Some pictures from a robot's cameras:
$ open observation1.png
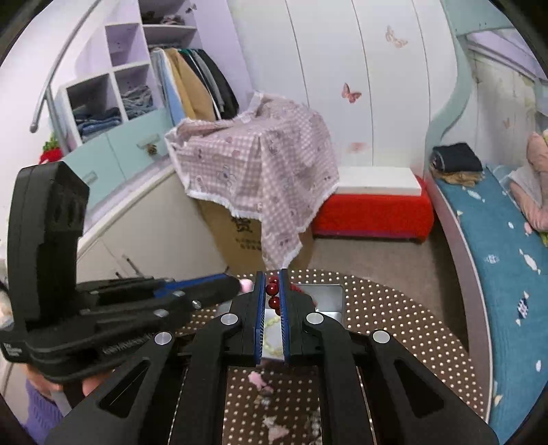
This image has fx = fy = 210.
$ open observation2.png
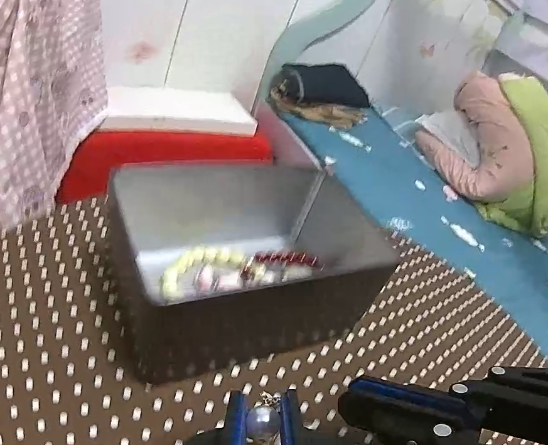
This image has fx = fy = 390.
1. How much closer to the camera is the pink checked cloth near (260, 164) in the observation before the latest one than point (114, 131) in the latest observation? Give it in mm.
403 millimetres
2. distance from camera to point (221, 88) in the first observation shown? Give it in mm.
1066 millimetres
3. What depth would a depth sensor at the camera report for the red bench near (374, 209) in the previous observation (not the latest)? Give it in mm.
1099 millimetres
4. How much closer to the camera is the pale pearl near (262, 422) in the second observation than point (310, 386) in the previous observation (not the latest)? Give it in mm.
80 millimetres
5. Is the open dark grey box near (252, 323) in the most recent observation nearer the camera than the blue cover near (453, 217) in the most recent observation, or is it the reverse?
the open dark grey box
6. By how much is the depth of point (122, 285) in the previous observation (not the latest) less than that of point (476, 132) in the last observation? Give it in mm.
1246 millimetres
